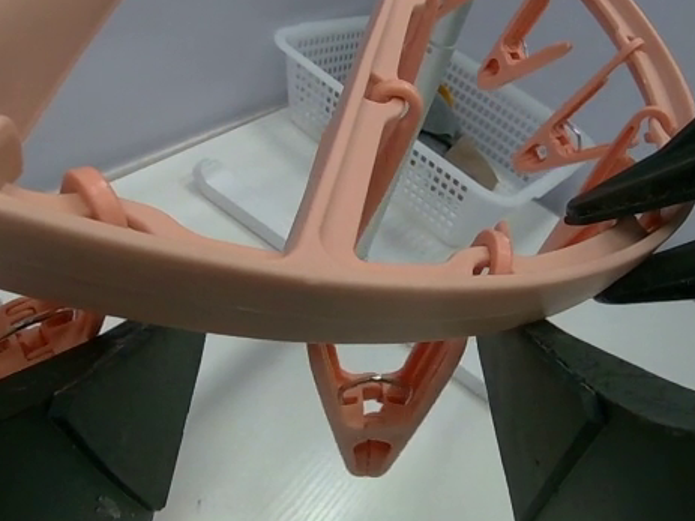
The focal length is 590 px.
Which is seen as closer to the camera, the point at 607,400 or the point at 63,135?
the point at 607,400

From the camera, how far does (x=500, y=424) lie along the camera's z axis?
0.13 metres

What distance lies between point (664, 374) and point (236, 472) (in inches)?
17.58

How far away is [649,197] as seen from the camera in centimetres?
12.8

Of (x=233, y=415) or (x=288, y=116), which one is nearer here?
(x=233, y=415)

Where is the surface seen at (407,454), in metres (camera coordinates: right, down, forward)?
(0.045, 0.146, 0.448)

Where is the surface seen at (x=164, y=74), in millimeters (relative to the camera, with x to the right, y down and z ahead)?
(-180, -183, 571)

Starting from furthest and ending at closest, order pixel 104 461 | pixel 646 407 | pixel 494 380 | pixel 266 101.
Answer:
pixel 266 101 → pixel 494 380 → pixel 104 461 → pixel 646 407

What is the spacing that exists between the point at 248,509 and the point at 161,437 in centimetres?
29.1

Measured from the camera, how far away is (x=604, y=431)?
0.246 ft

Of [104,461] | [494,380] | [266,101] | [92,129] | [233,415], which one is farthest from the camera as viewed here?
[266,101]

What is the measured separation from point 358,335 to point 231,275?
0.082 ft

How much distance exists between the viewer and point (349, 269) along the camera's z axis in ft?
0.29

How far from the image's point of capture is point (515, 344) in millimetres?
115

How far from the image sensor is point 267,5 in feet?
2.06

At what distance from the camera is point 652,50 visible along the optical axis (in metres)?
0.21

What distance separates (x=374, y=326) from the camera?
0.309 feet

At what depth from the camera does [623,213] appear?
0.13m

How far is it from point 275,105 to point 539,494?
698 mm

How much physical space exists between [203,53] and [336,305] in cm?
57.4

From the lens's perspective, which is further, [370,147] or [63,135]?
[63,135]

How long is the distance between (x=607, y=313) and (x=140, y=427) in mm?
625

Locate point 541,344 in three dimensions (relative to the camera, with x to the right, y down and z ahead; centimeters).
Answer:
(3.4, 1.5, 10.2)
